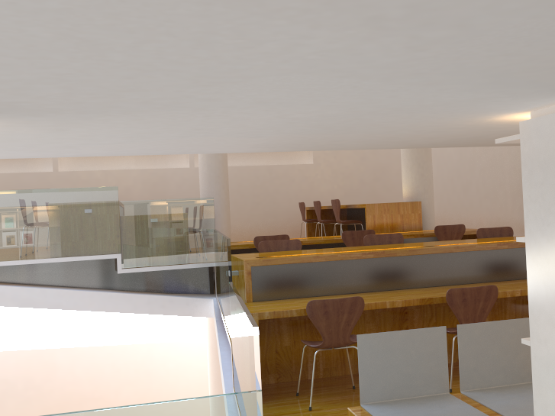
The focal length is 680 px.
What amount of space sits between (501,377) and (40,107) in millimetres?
2623

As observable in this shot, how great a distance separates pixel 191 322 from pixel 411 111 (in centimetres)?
1029

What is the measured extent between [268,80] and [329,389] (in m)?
3.69

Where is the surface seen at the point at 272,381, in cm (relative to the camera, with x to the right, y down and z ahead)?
(-3, 128, 501)

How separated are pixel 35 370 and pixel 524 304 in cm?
846

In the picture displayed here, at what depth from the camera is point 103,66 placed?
1.22 meters

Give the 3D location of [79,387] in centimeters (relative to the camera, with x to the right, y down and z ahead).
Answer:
(-323, 294, 1134)

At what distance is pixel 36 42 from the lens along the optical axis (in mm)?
1041

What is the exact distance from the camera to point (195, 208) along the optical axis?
8067 millimetres

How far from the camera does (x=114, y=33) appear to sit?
100 centimetres

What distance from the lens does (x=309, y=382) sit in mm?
4965

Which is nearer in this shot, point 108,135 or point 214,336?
point 108,135

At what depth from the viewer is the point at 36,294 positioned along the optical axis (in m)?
7.54

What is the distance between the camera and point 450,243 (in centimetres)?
579

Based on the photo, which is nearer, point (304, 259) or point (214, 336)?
point (304, 259)

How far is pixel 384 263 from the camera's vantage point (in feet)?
17.2

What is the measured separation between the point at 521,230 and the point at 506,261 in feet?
14.5

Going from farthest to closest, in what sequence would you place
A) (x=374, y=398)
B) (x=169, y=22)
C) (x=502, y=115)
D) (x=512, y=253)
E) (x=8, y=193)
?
(x=8, y=193), (x=512, y=253), (x=374, y=398), (x=502, y=115), (x=169, y=22)

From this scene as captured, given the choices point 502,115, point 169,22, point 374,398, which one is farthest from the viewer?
point 374,398

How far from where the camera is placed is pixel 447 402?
313 cm

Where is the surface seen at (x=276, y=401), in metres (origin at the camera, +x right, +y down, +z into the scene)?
(0.00, 1.29, 4.53)

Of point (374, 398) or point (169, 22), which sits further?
point (374, 398)

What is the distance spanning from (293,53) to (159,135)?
1225 mm
